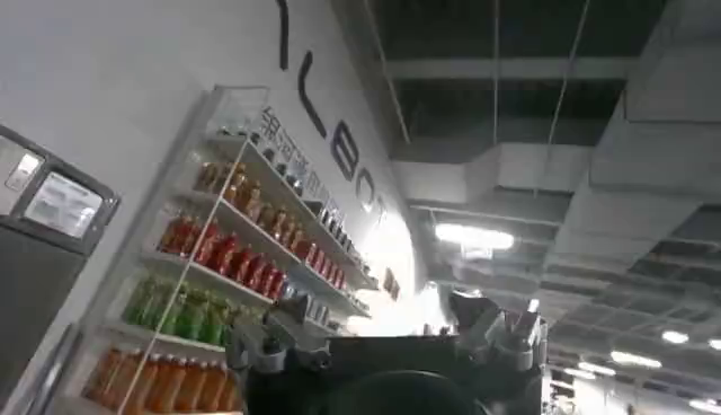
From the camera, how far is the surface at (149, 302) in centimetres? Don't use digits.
One hundred seventy-one centimetres
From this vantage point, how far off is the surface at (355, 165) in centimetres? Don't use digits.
Four hundred fourteen centimetres
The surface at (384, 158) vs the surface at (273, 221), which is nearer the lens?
The surface at (273, 221)
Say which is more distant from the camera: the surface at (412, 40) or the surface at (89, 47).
The surface at (412, 40)
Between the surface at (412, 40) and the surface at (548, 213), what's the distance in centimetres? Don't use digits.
Three hundred forty-six centimetres
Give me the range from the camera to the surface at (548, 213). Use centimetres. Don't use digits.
Five hundred eighty-four centimetres
